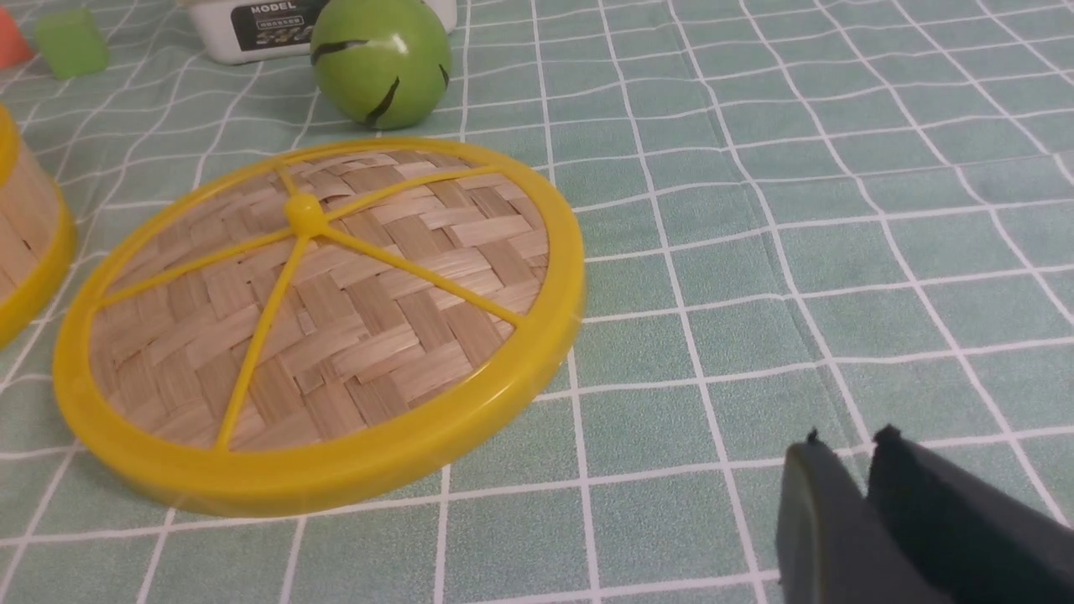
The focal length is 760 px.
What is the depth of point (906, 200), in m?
0.347
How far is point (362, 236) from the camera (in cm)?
31.4
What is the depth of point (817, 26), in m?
0.487
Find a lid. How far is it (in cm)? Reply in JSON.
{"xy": [336, 319], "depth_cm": 28.3}
